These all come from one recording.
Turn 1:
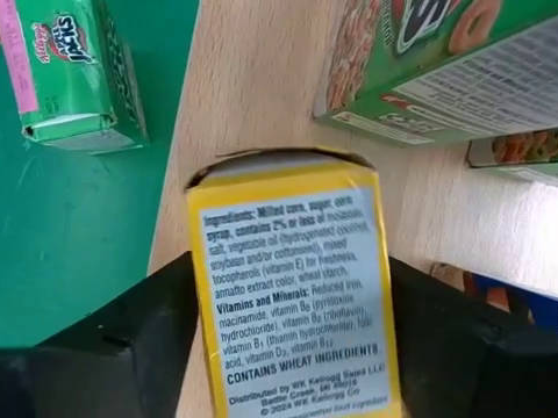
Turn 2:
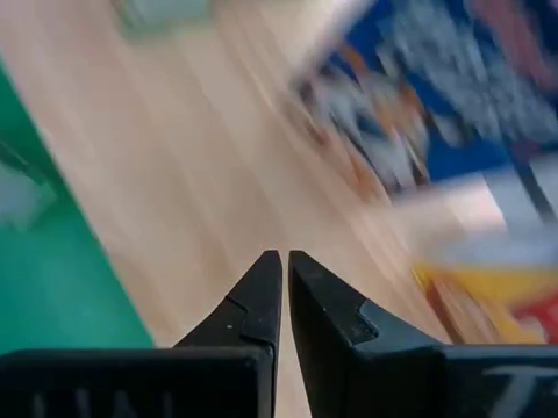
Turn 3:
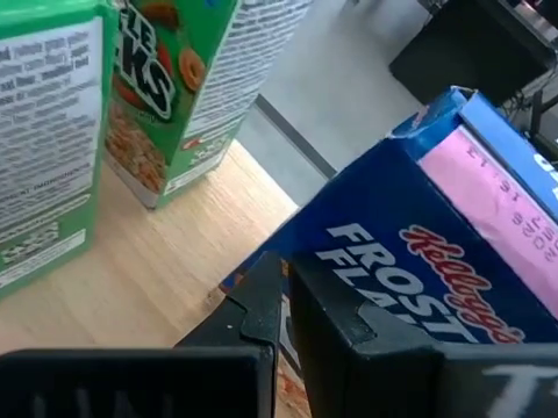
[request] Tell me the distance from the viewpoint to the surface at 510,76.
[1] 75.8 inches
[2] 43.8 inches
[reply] 1
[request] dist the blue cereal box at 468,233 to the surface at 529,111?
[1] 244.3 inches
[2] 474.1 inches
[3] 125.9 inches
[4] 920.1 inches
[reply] 3
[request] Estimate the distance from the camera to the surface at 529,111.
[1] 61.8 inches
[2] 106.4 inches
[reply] 2
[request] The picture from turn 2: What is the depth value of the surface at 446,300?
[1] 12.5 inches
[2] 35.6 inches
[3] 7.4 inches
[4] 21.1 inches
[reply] 3
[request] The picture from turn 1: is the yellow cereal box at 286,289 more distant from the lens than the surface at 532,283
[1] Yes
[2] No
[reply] 2
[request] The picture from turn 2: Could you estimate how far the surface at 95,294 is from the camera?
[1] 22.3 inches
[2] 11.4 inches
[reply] 2
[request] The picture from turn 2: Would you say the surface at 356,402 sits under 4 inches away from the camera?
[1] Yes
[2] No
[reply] 1
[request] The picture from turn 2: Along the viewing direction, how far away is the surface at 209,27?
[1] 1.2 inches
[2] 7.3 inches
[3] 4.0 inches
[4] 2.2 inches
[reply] 2
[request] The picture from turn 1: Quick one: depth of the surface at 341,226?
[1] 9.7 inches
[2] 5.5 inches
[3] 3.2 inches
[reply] 3
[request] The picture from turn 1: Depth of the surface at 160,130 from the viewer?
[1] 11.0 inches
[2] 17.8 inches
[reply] 1
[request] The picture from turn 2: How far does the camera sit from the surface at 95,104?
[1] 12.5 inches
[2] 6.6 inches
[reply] 2
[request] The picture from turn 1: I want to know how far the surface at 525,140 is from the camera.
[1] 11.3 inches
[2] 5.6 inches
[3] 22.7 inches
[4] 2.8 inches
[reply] 2
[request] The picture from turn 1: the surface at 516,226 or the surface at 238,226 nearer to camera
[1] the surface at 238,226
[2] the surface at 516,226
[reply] 1
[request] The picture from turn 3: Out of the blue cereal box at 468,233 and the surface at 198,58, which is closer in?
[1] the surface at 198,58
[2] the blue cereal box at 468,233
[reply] 2
